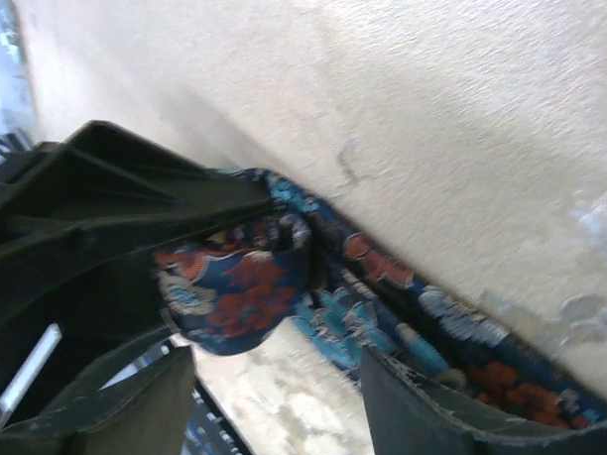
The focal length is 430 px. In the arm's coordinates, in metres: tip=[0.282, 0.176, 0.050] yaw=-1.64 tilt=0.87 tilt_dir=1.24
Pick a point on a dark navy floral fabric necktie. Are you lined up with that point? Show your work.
Dark navy floral fabric necktie: at (293, 267)
Where the gripper would land if lowered vertically: (345, 305)
Error right in the picture ≈ -0.014 m
Error up in the picture ≈ 0.017 m
Picture right, in the arm's axes = (cos(yaw), sin(yaw)) = (cos(-1.64), sin(-1.64)) = (-0.069, -0.998)
Picture up, in the arm's axes = (-sin(yaw), cos(yaw)) = (0.998, -0.069)
Move = error right · picture right + error up · picture up = -0.014 · (-0.069, -0.998) + 0.017 · (0.998, -0.069) = (0.018, 0.013) m
Target = tip + move = (0.282, 0.176) + (0.018, 0.013) = (0.300, 0.189) m
Distance to move = √(0.018² + 0.013²) = 0.022 m
Lined up (within 0.02 m)? 0.022 ≥ 0.02, so no
